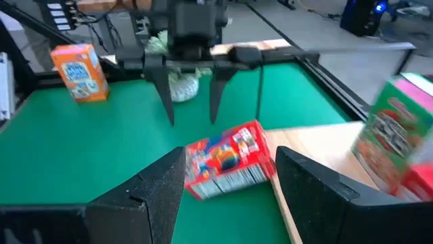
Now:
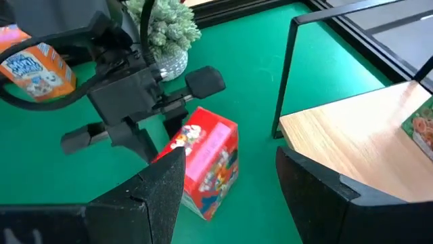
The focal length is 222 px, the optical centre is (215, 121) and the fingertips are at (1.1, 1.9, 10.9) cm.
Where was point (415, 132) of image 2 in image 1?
[358, 152]
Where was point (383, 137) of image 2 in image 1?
[337, 156]
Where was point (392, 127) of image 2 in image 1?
[346, 151]
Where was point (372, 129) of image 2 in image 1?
[330, 151]
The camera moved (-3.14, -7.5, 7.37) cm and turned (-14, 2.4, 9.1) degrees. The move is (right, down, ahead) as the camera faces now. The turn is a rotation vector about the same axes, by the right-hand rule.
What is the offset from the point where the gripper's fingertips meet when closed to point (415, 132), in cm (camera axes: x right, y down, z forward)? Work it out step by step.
Same point in image 1: (358, 152)
Lens distortion: small
Corrected for the turn = (358, 152) rotated by (14, -2.4, -9.1) degrees = (345, 76)
Shift in x = 345 − 415 = -70 px
Pixels from centre = 345 − 215 = 130 px
Depth = (focal length × move right − pixels from centre × move ahead) / shift = (222 × (-3.14) − 130 × 7.37) / (-70) = (-697.08 − 958.1) / (-70) = -1655.18 / (-70) = 23.6 cm
Right of the camera ≈ 21.5 cm
Down from the camera ≈ 1.2 cm
From the fingertips = (right, down, depth) − fingertips = (21.5, 1.2, 23.6) − (1.1, 1.9, 10.9) = (20.4, -0.7, 12.7) cm
Between the fingers? no
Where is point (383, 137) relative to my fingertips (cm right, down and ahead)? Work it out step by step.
Same point in image 1: (337, 156)
Lens distortion: small
Corrected for the turn = (337, 156) rotated by (14, -2.4, -9.1) degrees = (325, 83)
Shift in x = 325 − 383 = -58 px
Pixels from centre = 325 − 215 = 110 px
Depth = (focal length × move right − pixels from centre × move ahead) / shift = (222 × (-3.14) − 110 × 7.37) / (-58) = (-697.08 − 810.7) / (-58) = -1507.78 / (-58) = 26.0 cm
Right of the camera ≈ 20.0 cm
Down from the camera ≈ 1.9 cm
From the fingertips = (right, down, depth) − fingertips = (20.0, 1.9, 26.0) − (1.1, 1.9, 10.9) = (18.9, 0.0, 15.1) cm
Between the fingers? no
